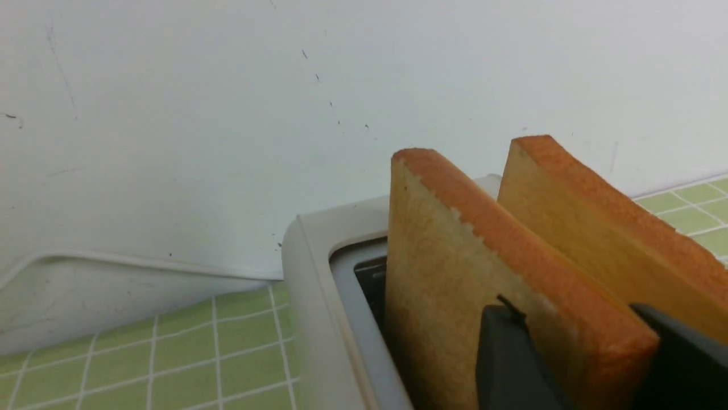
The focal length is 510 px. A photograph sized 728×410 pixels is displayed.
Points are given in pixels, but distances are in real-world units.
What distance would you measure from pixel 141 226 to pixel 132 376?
0.118 meters

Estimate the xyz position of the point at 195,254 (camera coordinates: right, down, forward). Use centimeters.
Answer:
(-14.5, 3.6, 43.5)

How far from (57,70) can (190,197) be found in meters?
0.124

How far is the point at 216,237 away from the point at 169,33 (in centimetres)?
16.6

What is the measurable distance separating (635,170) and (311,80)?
36.7 cm

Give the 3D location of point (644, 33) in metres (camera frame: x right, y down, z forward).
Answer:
(0.248, -0.160, 0.464)

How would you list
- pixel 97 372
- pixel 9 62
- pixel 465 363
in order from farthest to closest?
1. pixel 97 372
2. pixel 9 62
3. pixel 465 363

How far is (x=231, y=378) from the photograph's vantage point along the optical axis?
1.313 feet

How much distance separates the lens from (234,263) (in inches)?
17.79

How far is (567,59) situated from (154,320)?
43.1cm

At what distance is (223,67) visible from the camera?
1.207 feet

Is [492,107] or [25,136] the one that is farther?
[492,107]

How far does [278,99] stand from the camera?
391 mm

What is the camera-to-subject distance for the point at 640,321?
0.105 meters

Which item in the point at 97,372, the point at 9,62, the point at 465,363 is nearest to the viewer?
the point at 465,363

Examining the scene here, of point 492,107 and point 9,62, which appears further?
point 492,107

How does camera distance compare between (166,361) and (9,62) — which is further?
(166,361)

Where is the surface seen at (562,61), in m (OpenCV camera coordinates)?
(0.170, -0.131, 0.452)

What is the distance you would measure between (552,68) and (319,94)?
20.9 centimetres

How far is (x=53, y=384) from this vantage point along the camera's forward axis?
15.85 inches

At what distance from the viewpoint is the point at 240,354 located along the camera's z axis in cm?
42.1

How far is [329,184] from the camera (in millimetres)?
440

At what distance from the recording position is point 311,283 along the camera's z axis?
0.244m
